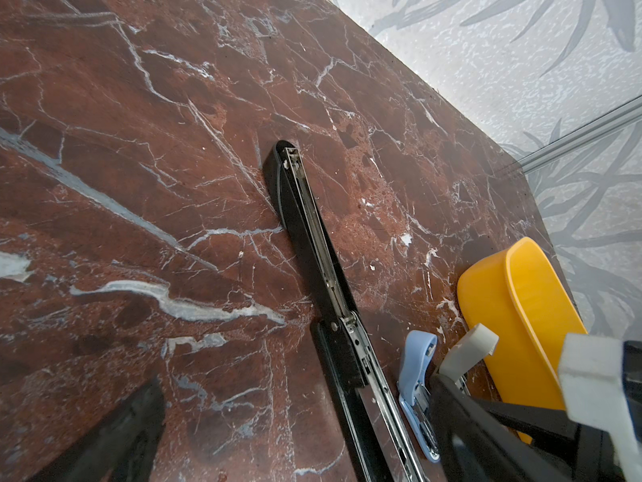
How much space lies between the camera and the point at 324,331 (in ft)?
0.679

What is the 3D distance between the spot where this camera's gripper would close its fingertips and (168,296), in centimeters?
10.5

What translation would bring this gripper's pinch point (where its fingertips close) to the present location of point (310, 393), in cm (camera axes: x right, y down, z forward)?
(0.2, 5.1, 9.8)

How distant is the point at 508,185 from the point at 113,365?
2.515 feet

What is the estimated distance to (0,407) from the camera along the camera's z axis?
0.334 feet

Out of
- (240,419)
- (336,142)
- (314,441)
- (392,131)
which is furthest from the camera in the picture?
(392,131)

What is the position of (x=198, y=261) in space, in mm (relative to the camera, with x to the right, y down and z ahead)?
(-82, 13, 173)

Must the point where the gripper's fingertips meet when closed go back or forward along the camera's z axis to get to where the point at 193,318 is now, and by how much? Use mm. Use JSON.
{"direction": "forward", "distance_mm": 66}

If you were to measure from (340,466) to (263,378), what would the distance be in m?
0.081

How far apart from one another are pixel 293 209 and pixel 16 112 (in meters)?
0.174

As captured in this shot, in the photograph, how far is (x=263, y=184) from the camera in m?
0.229

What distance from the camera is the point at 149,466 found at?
0.268ft

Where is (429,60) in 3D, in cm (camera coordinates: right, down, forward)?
(21.7, -34.4, 57.2)

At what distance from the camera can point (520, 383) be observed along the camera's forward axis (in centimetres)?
30.4

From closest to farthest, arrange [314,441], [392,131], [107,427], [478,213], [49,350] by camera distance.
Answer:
[107,427] → [49,350] → [314,441] → [392,131] → [478,213]

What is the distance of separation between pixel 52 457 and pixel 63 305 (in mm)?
61

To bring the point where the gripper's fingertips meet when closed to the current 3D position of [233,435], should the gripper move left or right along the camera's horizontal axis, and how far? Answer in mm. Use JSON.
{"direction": "left", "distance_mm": 42}

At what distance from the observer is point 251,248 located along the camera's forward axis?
0.202m

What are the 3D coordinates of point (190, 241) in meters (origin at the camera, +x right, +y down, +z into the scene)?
(-0.088, 0.000, 0.174)

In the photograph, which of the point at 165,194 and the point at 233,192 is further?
the point at 233,192

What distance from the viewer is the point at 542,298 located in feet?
1.326

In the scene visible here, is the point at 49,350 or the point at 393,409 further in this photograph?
the point at 393,409

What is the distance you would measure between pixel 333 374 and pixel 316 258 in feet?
0.266

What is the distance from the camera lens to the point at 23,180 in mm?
130

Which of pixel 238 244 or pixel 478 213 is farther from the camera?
pixel 478 213

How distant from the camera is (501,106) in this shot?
2.235 feet

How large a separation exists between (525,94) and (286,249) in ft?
2.399
